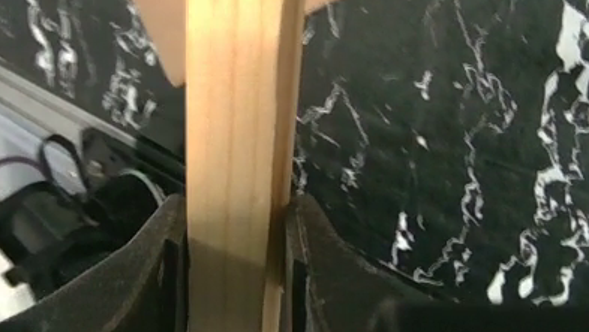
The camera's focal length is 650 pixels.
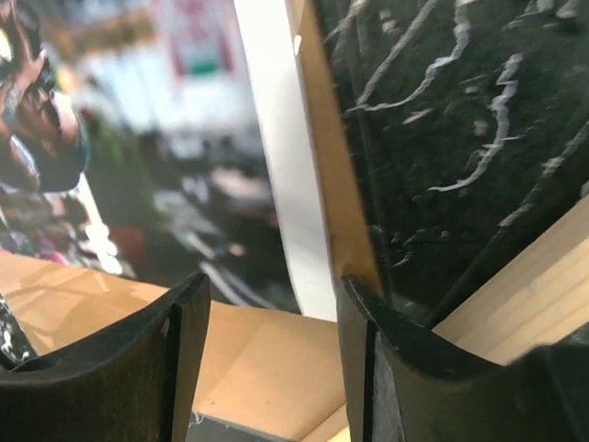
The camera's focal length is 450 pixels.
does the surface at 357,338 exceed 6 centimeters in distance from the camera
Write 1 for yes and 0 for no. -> 1
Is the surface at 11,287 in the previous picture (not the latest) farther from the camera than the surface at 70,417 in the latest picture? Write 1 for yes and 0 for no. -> 1
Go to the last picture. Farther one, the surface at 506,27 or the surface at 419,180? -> The surface at 419,180
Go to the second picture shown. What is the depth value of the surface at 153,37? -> ~14.6 centimeters
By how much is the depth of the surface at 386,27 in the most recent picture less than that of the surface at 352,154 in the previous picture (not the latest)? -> 30.1 centimeters
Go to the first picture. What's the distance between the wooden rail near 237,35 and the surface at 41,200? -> ~42.3 centimeters
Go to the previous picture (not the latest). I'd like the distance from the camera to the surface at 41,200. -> ~48.0 centimeters
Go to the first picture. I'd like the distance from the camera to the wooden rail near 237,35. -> ~10.0 centimeters
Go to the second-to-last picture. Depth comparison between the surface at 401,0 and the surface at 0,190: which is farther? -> The surface at 0,190
